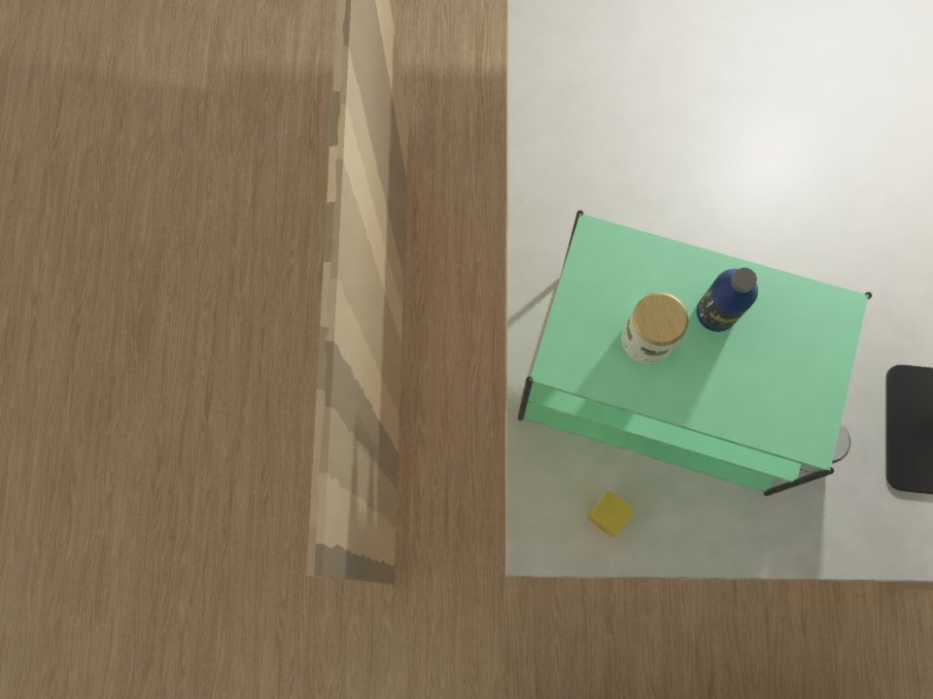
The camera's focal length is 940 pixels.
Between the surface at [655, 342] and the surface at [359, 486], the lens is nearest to the surface at [655, 342].
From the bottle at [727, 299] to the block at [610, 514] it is 46 cm.
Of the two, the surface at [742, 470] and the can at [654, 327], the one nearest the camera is the can at [654, 327].
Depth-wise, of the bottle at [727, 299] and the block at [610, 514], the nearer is the bottle.
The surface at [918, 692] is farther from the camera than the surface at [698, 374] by 77 cm.
